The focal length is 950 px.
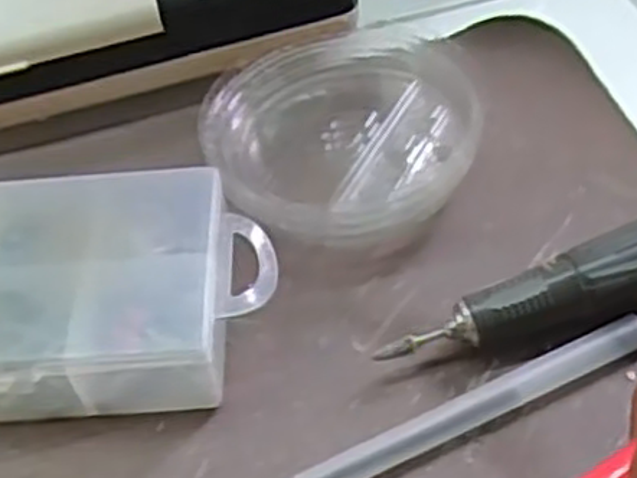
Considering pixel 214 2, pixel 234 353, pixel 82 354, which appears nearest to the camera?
pixel 82 354

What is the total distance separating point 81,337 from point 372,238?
0.329ft

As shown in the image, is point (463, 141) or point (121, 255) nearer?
point (121, 255)

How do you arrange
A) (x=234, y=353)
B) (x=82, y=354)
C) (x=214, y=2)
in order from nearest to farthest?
1. (x=82, y=354)
2. (x=234, y=353)
3. (x=214, y=2)

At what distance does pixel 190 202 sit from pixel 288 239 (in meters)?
0.038

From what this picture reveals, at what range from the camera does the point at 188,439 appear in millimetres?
277

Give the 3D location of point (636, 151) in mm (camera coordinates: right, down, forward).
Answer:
(110, -30, 329)

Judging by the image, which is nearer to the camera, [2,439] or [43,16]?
[2,439]

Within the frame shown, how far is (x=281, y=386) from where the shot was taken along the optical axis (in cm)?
28.5

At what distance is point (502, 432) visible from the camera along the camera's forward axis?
0.884 ft

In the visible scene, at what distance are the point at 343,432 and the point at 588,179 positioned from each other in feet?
0.415

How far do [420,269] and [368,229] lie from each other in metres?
0.023

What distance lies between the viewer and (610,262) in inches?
10.84

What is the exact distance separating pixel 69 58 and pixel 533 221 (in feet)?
0.557

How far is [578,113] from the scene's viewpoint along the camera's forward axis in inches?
13.56

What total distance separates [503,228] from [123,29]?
14.8cm

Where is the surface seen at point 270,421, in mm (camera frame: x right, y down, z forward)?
(-14, 53, 278)

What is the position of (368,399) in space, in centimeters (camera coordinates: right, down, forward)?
(1.5, 4.7, 28.0)

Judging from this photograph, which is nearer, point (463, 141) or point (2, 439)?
point (2, 439)

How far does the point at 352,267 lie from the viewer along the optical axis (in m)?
0.309

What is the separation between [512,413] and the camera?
0.272m

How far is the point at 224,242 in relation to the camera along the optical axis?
0.287 metres

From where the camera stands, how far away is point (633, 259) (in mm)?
275
